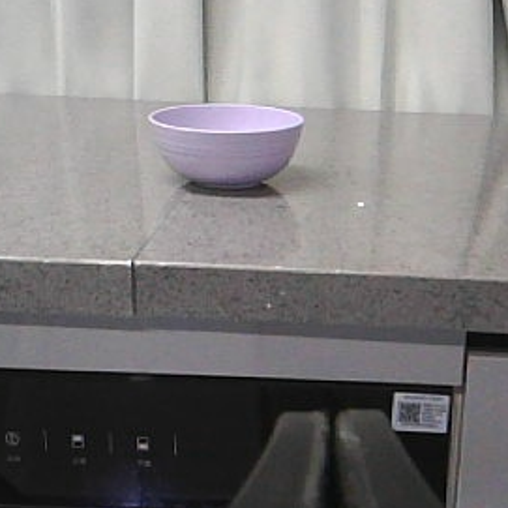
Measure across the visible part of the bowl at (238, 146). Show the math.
True span ≈ 11.5 cm
Edge pixels: (158, 146), (295, 146)
Apparent span = 295 − 158 = 137 px
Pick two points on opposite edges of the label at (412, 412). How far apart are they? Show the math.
True span ≈ 4.0 cm
Edge pixels: (392, 412), (448, 412)
Apparent span = 448 − 392 = 56 px
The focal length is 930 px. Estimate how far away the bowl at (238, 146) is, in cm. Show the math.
Distance = focal length × true span ÷ apparent span = 930 × 11.5 ÷ 137 = 78.1 cm
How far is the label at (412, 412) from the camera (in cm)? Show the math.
Distance = focal length × true span ÷ apparent span = 930 × 4.0 ÷ 56 = 66.4 cm
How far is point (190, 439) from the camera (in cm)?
67.7
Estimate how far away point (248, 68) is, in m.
1.234
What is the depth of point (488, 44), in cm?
119.8
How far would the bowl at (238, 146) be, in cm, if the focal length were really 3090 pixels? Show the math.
Distance = focal length × true span ÷ apparent span = 3090 × 11.5 ÷ 137 = 259.4 cm
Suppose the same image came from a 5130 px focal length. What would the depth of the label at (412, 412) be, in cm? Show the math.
Distance = focal length × true span ÷ apparent span = 5130 × 4.0 ÷ 56 = 366.4 cm
